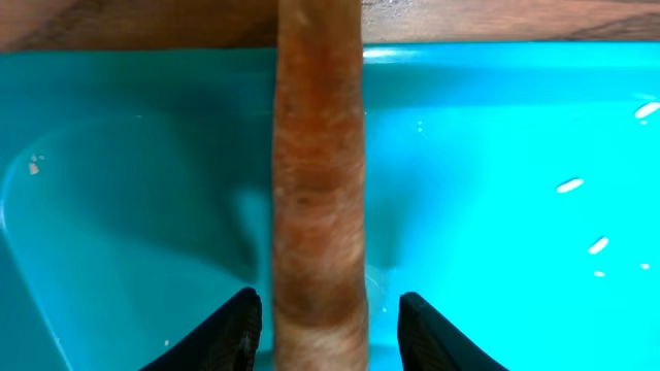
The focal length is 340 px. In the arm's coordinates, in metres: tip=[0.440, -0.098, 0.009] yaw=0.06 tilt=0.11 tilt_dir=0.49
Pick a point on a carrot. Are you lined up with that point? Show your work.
Carrot: at (320, 293)
Where the gripper would land: (327, 305)
Gap right in the image: about -0.002 m
Gap up in the image: about 0.013 m
Image right, in the arm's axes = (cos(yaw), sin(yaw)) = (cos(0.06), sin(0.06)) = (0.998, 0.060)
Image up, in the arm's axes = (-sin(yaw), cos(yaw)) = (-0.060, 0.998)
Move = gap right * image right + gap up * image up = -0.002 * (0.998, 0.060) + 0.013 * (-0.060, 0.998) = (-0.003, 0.013) m
New position = tip + move = (0.440, -0.098) + (-0.003, 0.013) = (0.437, -0.085) m
Distance to move = sqrt((-0.003)^2 + 0.013^2) = 0.013 m
Lined up (within 0.02 m)? 0.013 < 0.02, so yes
